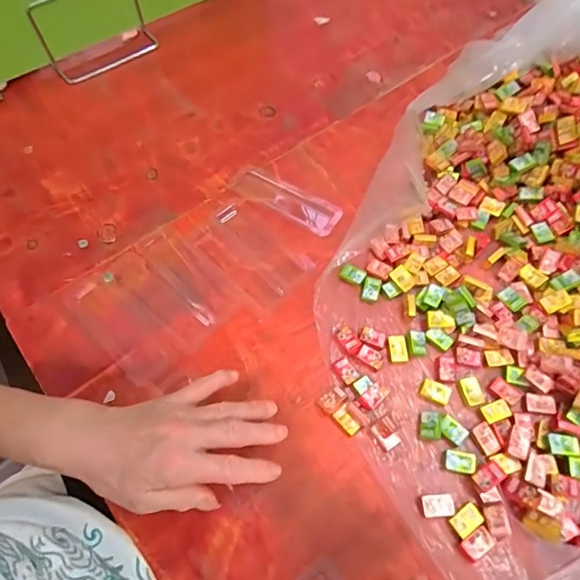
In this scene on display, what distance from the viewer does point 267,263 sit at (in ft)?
1.577

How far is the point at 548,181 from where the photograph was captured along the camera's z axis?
481 mm

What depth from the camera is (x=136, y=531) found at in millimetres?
353

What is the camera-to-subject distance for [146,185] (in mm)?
528

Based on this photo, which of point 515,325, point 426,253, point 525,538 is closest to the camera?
point 525,538

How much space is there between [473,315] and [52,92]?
0.629 meters

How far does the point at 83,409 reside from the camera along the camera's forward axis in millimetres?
332

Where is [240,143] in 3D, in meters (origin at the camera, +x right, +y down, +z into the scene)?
(-0.066, -0.194, 0.568)

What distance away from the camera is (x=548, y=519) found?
34.7 cm

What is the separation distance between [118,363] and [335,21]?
2.041 ft

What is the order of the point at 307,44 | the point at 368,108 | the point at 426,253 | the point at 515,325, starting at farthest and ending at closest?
the point at 307,44 > the point at 368,108 > the point at 426,253 > the point at 515,325

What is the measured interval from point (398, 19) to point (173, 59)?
14.38 inches

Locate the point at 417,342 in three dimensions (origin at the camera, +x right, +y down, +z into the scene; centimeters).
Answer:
(12.6, 5.2, 42.3)

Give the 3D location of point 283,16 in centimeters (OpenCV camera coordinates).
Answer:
(-1.0, -43.7, 68.4)

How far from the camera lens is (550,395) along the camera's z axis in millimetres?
400

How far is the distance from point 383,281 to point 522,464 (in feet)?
0.683

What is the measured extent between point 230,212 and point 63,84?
346mm

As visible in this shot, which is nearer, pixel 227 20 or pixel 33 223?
pixel 33 223

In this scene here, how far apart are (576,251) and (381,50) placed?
41.0 cm

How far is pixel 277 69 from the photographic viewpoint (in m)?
0.624

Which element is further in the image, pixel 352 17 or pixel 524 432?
pixel 352 17

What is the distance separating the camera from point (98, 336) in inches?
17.04

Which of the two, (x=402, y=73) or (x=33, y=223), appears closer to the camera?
(x=33, y=223)
